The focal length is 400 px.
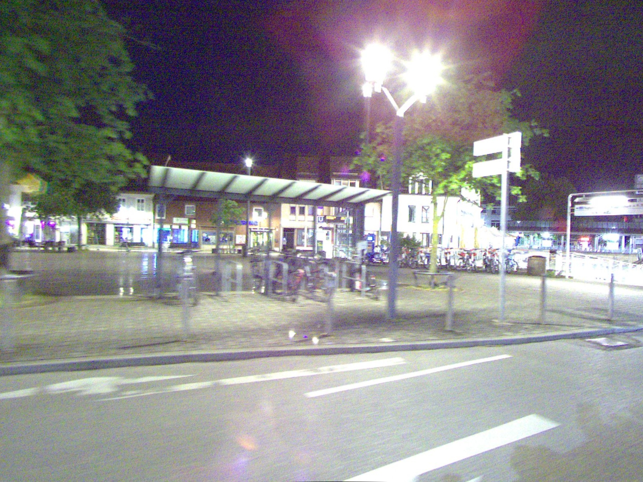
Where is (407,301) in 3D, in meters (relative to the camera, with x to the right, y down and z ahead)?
(1.91, 1.29, 8.61)

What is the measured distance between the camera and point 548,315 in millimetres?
7340

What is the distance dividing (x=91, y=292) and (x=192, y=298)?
105 inches

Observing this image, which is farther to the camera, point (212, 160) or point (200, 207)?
point (212, 160)

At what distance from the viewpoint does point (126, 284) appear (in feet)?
35.0

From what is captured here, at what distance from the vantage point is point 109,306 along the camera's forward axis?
7.24 metres

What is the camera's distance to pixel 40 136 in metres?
8.33

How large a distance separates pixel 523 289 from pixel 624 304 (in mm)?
2593

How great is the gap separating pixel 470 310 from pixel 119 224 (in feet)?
182

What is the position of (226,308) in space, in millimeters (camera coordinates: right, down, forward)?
(-1716, 1182, 7269)

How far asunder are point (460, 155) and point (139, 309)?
9.07 m

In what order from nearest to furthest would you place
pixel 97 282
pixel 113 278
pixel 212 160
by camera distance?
pixel 97 282 < pixel 113 278 < pixel 212 160

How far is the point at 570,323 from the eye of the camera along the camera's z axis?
264 inches

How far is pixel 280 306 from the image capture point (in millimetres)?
7721

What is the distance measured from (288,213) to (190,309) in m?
41.7

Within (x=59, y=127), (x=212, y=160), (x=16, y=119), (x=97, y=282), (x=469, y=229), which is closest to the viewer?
(x=16, y=119)

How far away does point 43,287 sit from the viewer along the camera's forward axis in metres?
9.28

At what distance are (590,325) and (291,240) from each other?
45.3m

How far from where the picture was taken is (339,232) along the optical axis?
114ft

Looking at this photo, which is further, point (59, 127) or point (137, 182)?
point (137, 182)

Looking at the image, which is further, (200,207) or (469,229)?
(469,229)

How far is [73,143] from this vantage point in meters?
9.60

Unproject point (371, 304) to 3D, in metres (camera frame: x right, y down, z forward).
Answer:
(1.04, 1.27, 8.19)
